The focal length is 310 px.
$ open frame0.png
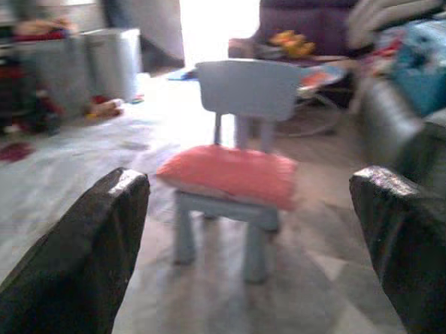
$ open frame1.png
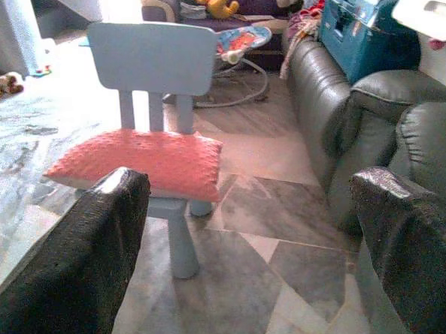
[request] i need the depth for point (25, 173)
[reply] About 129.6 cm.
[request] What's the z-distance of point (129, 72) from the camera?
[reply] About 86.7 cm.
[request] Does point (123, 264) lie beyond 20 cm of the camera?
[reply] Nope.
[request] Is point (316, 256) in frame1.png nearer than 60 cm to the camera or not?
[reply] Nope.
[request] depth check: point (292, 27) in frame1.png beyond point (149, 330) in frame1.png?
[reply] Yep.
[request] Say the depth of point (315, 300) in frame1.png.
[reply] About 87.4 cm.
